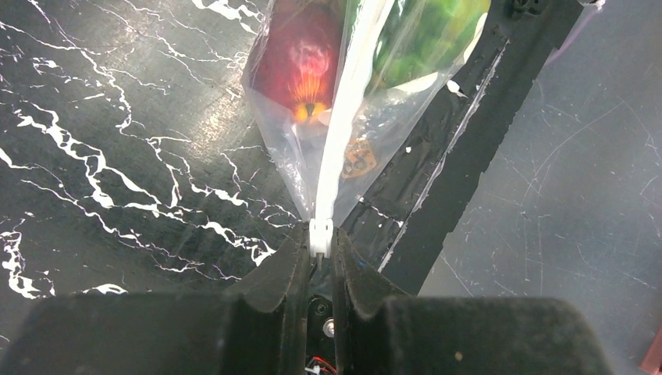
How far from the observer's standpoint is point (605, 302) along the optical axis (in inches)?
17.21

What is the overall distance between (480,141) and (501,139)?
2.8cm

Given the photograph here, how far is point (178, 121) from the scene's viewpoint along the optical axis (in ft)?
1.082

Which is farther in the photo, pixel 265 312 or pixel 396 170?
pixel 396 170

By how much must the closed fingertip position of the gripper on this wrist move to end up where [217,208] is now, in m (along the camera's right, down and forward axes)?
(-0.106, 0.001, 0.191)

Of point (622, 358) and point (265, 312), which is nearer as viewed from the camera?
point (265, 312)

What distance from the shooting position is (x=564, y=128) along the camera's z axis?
41.2cm

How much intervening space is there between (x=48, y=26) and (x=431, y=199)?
41.3cm

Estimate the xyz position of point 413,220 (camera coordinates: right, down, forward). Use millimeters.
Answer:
(99, 34, 380)

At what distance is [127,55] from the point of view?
1.045 ft

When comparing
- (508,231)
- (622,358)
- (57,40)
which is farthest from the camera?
(622,358)

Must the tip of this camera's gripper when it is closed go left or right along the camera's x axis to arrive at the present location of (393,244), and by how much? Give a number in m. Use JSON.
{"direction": "right", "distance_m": 0.079}

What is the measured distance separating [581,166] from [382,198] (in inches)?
10.42

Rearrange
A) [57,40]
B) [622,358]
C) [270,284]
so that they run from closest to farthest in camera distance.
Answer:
[270,284], [57,40], [622,358]

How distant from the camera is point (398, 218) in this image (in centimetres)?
37.8

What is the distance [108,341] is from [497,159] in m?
0.432

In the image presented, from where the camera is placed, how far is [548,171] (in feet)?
1.348

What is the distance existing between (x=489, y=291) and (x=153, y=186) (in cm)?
39.4

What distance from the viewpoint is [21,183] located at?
30.7 cm

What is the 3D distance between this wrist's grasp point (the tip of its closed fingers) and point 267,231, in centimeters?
21.1

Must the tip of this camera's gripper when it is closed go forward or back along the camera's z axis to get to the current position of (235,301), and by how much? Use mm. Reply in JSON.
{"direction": "back", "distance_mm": 114}

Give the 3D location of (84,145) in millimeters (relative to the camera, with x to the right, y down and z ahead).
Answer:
(-227, -43, 315)

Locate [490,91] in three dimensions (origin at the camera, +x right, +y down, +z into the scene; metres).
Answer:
(0.193, -0.115, 0.391)

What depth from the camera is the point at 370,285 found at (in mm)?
81

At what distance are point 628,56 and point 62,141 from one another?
25.73 inches

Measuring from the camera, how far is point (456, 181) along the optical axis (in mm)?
387
